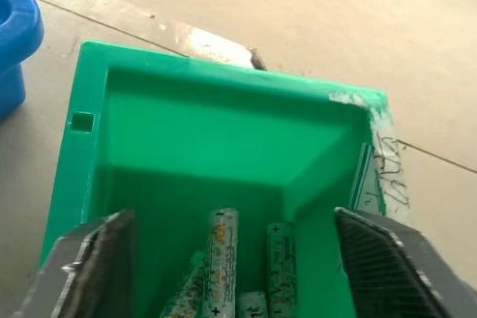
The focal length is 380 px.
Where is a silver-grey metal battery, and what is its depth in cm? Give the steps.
Location: (281, 232)
Endpoints: (267, 271), (296, 271)
Size in the image = 296 - 267 = 29 px
Actual size ≈ 1.5 cm
Distance = focal length · actual size / size in the image = 380 · 1.5 / 29 = 19.7 cm
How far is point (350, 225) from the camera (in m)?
0.093
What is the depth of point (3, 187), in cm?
19.3
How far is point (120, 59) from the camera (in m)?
0.146
